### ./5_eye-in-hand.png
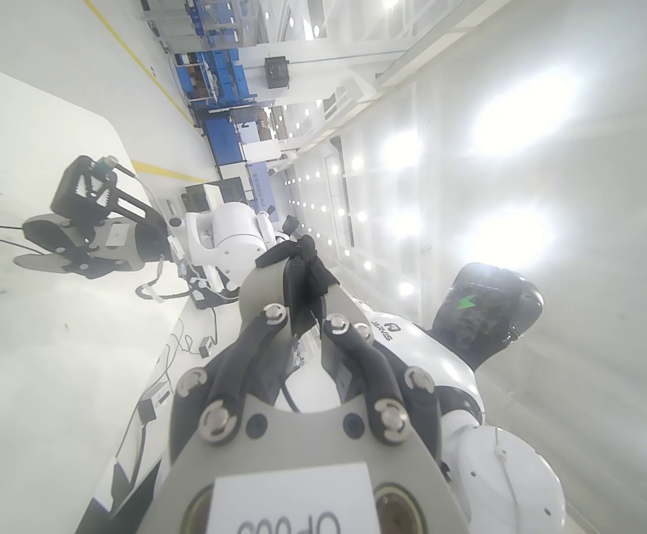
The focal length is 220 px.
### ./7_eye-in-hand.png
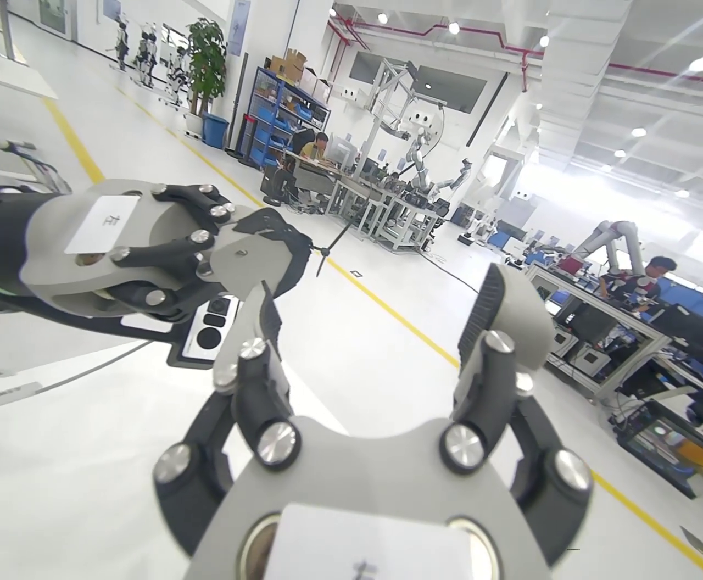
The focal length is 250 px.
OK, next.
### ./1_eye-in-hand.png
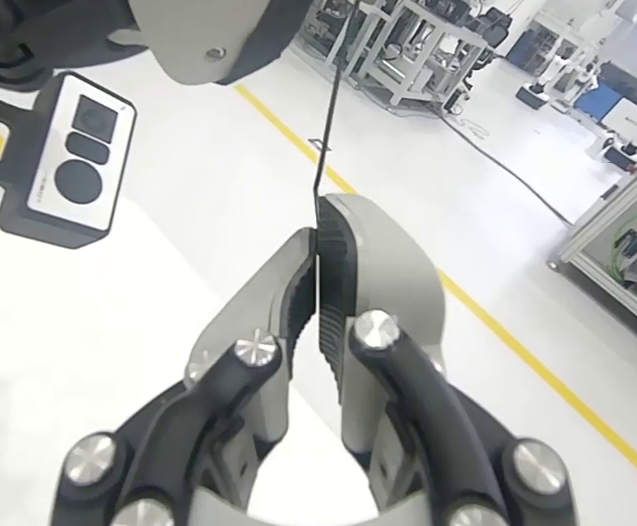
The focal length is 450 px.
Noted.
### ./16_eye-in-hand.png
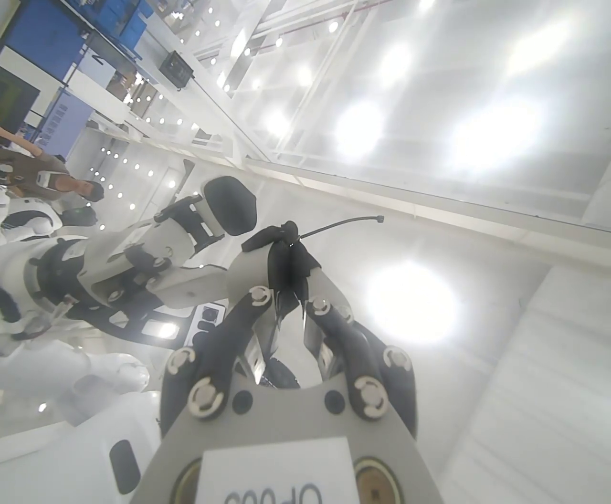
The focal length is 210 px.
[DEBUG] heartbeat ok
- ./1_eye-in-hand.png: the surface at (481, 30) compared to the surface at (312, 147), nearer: the surface at (312, 147)
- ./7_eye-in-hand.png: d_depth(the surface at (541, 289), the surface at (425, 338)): 0.49 m
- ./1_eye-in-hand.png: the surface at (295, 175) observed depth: 2.25 m
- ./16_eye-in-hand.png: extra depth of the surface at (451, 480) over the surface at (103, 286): 2.94 m
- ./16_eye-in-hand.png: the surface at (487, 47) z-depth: 3.17 m
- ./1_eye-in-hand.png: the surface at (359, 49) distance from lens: 3.67 m
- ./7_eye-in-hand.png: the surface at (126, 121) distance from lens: 3.50 m
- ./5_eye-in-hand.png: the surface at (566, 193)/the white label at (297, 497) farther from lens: the surface at (566, 193)
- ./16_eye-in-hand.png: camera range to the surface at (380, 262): 3.96 m
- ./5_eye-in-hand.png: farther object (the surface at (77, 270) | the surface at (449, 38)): the surface at (449, 38)
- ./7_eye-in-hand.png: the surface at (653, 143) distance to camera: 4.53 m
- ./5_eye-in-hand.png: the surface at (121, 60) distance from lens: 2.49 m
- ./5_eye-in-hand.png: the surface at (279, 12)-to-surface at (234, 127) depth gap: 1.11 m
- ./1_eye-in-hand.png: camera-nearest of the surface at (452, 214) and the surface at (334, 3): the surface at (452, 214)
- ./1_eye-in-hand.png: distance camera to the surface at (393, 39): 3.66 m
